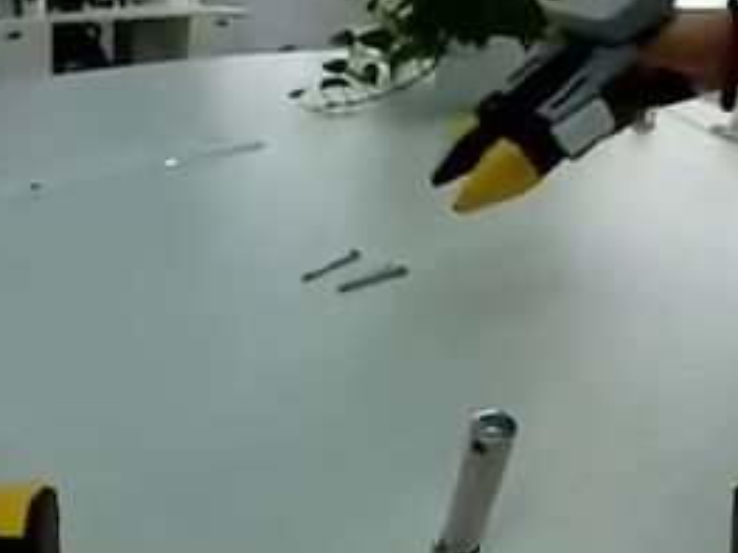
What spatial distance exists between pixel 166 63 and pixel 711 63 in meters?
1.06

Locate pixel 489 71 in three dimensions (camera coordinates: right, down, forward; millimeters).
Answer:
(178, -302, 828)

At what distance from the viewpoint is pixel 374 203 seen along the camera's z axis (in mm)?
492

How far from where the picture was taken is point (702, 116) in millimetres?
1285

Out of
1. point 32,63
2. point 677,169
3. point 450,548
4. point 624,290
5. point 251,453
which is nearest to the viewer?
point 450,548

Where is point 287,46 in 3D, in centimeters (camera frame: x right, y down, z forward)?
(-51.9, -143.9, 350.9)

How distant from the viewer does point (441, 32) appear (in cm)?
79.0

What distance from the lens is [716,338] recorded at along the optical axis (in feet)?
1.11

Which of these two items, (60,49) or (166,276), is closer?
(166,276)

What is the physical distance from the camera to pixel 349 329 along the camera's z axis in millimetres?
320

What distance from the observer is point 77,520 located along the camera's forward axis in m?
0.18

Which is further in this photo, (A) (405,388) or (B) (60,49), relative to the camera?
(B) (60,49)

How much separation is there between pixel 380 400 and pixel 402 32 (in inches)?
26.16

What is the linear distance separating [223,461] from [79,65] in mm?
3959

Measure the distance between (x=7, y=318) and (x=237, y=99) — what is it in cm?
61.2

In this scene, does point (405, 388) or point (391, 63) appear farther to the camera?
point (391, 63)

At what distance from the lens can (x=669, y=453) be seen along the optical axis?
24.4 centimetres

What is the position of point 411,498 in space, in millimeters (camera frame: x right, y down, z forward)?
(16, 86, 218)

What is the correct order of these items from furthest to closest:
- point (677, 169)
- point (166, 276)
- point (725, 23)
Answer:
point (677, 169)
point (166, 276)
point (725, 23)

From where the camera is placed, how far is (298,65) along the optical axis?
3.832ft

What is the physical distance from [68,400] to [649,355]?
310mm

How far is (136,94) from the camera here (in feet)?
2.70

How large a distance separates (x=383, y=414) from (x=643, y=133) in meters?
0.88
